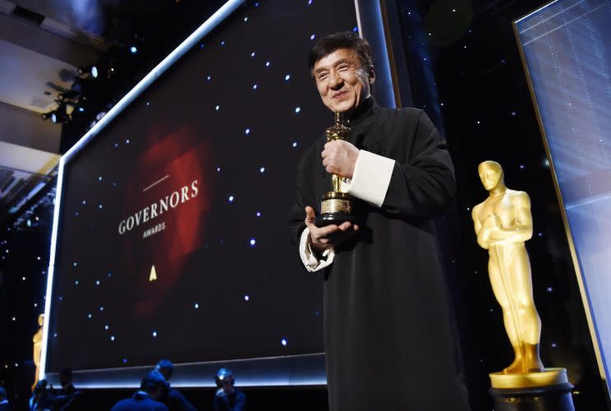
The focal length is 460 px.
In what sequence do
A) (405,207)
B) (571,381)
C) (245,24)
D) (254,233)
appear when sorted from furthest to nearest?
(245,24)
(254,233)
(571,381)
(405,207)

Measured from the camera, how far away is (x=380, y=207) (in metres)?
0.90

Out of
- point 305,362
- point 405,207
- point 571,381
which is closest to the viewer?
point 405,207

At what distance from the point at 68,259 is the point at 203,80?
2.80 m

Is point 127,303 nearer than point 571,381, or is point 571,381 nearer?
point 571,381

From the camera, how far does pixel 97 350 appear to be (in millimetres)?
4402

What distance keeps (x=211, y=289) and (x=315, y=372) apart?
3.89 feet

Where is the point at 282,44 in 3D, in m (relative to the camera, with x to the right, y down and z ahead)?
(-0.16, -1.13, 3.25)

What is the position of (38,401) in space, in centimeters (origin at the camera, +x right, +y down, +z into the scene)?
(-240, 177, 417)

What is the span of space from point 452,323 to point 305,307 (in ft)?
5.99

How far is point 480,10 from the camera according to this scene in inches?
107

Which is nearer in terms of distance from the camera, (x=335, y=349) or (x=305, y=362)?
(x=335, y=349)

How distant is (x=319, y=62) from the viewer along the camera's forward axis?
46.1 inches

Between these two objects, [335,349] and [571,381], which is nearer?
[335,349]

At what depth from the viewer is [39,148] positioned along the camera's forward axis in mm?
6836

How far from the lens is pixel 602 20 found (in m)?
2.42

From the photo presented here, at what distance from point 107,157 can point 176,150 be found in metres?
1.48

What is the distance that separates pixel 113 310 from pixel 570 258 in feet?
12.4

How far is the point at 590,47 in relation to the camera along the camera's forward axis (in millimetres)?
2441

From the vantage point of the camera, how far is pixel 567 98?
246cm

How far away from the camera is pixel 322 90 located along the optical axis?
115 centimetres

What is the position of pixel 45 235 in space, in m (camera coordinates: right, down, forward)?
(-4.39, 0.51, 7.82)

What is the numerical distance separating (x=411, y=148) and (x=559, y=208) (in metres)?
1.58
